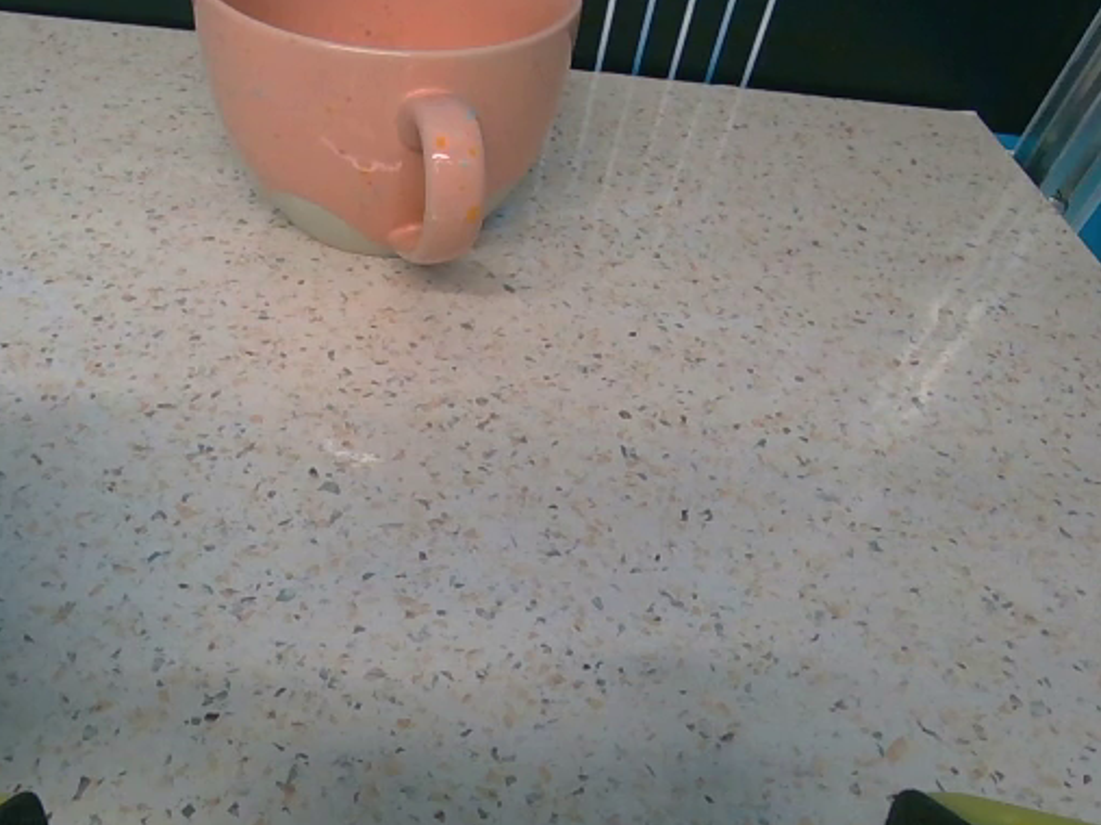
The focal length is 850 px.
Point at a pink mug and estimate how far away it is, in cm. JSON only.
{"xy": [389, 113], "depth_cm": 22.6}
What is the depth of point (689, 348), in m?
0.275
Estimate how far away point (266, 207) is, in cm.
30.4
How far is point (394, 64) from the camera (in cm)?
21.7
